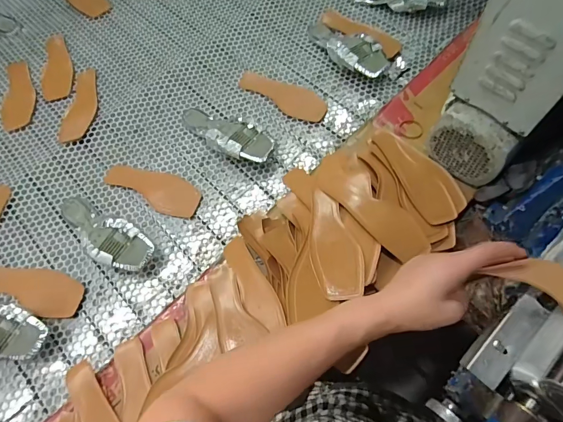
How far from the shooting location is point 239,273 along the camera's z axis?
2.004 feet

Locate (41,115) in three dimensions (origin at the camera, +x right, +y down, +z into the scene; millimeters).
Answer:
(-543, -217, 821)

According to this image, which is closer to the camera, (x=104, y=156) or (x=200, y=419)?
(x=200, y=419)

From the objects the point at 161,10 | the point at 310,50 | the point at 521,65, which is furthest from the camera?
the point at 161,10

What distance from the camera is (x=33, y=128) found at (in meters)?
0.806

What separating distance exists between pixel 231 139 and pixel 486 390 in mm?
557

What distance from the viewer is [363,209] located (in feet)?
1.961

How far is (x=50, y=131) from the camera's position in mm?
803

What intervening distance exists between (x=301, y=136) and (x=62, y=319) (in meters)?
0.568

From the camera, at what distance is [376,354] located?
1.166 m

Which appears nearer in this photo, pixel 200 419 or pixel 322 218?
pixel 200 419

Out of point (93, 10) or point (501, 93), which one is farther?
point (93, 10)

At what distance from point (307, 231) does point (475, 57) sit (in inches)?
13.72

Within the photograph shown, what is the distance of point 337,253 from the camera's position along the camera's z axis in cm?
56.2

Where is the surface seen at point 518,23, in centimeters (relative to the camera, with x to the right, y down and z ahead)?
(28.7, -22.8, 44.1)

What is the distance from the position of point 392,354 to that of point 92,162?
1015 millimetres

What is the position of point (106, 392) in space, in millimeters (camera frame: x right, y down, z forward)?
(-272, 283, 565)

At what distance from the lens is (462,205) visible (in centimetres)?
62.6

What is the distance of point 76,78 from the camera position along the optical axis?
0.859m

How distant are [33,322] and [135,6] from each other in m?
0.809

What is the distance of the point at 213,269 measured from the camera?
63.1 centimetres

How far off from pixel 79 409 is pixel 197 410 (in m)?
0.383

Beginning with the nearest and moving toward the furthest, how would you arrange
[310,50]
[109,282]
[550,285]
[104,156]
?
[550,285]
[109,282]
[104,156]
[310,50]
